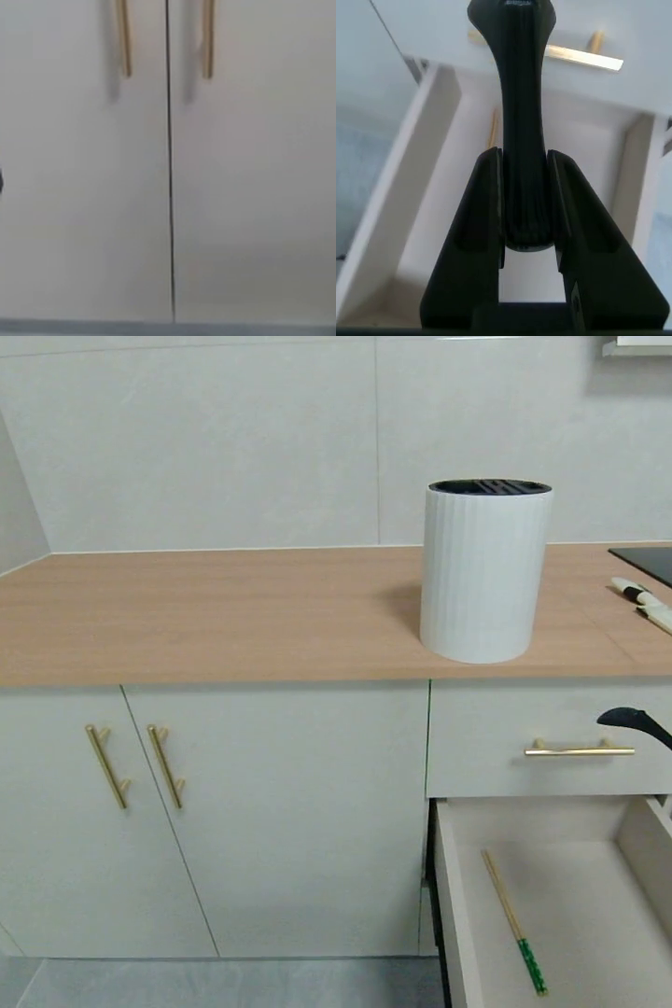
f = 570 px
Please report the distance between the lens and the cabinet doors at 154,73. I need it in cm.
~60.8 cm
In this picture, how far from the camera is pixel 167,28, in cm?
~57.2 cm
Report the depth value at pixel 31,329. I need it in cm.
~103.0 cm
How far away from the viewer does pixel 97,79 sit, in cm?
~61.6 cm
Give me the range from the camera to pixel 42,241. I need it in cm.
~79.5 cm
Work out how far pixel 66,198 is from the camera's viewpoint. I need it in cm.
~73.7 cm
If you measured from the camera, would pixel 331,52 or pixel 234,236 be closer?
Pixel 331,52
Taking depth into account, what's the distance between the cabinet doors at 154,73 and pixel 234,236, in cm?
~27.7 cm
